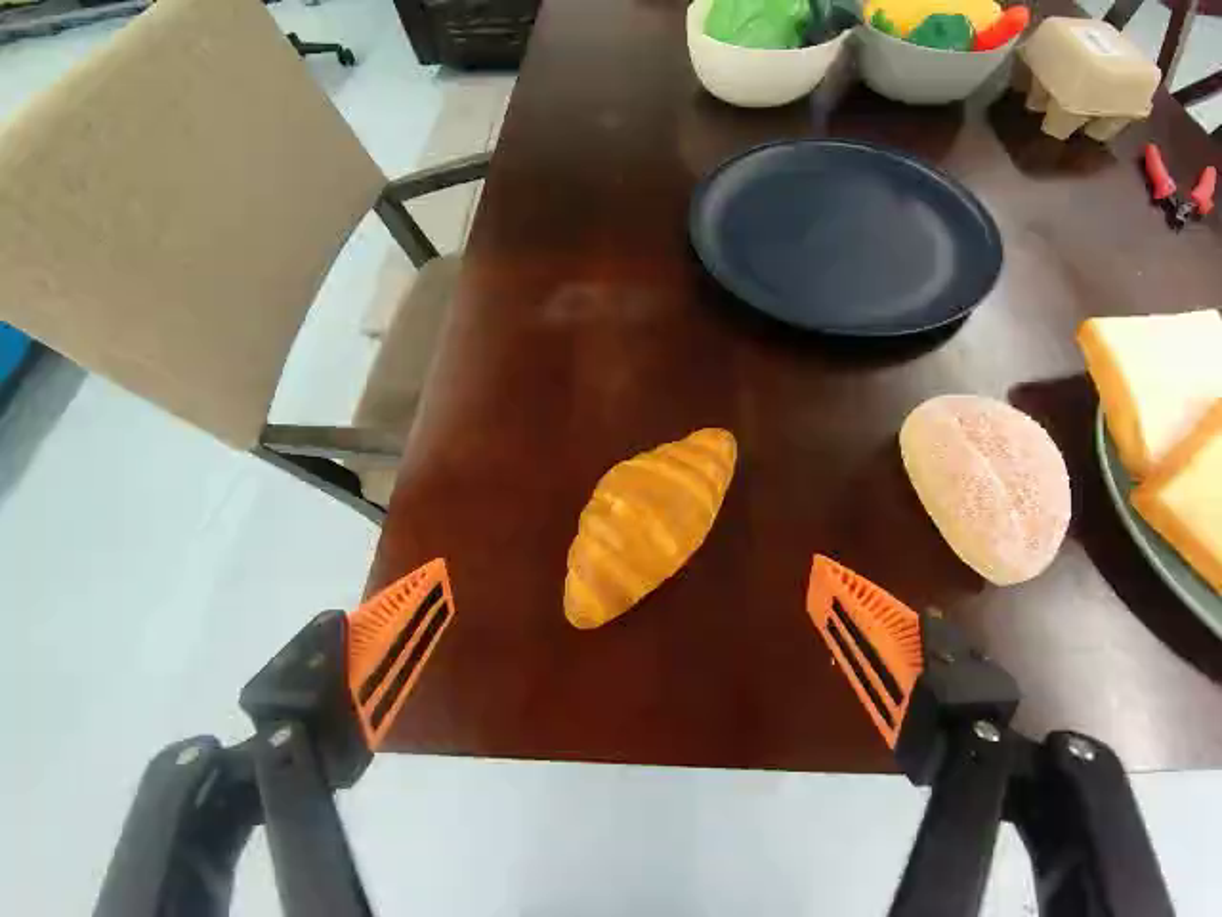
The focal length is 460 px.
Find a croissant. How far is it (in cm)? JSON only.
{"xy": [653, 530], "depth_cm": 23.9}
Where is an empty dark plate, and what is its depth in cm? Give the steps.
Pixel: (846, 232)
Opposite edges: (692, 240), (1001, 240)
Span in pixels = 1001 - 692 = 309 px
Actual span ≈ 26.0 cm
Depth = focal length × actual span / span in pixels = 460 × 26.0 / 309 = 38.7 cm
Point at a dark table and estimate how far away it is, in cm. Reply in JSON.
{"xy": [571, 306], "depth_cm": 37.1}
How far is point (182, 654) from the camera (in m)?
0.945
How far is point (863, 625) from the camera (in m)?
0.139
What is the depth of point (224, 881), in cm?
9.3
